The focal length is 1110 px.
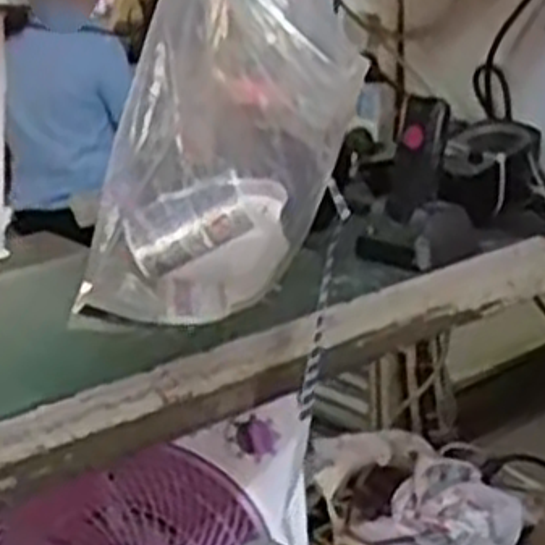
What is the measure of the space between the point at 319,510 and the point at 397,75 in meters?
0.509

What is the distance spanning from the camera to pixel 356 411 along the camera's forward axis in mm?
1590

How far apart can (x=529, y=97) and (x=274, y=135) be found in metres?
0.543

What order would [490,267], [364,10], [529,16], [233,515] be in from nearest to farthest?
[233,515], [490,267], [529,16], [364,10]

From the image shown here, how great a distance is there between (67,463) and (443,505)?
1.734ft

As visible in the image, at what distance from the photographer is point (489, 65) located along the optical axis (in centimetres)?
119.0

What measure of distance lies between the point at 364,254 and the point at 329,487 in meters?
0.389

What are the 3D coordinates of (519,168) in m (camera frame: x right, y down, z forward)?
(0.242, -0.101, 1.078)

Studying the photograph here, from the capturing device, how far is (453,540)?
111.6cm

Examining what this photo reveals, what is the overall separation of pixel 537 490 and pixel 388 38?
0.569 m

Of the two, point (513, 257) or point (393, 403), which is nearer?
point (513, 257)

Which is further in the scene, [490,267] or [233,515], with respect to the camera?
[490,267]

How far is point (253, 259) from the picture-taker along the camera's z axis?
707mm

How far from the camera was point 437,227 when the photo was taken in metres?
1.009

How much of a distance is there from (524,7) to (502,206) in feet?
0.822

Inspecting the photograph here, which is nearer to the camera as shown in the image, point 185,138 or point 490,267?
point 185,138

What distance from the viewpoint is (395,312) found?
3.020 ft

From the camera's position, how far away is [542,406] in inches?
63.38

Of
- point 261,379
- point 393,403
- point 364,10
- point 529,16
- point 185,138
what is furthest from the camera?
point 393,403

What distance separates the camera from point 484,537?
44.22 inches

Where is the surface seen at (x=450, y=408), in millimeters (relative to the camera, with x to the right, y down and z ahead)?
(231, 176, 1420)

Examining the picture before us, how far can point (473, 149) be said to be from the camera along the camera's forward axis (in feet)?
3.597

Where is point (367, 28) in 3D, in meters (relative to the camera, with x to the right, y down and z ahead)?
(0.112, -0.284, 1.302)
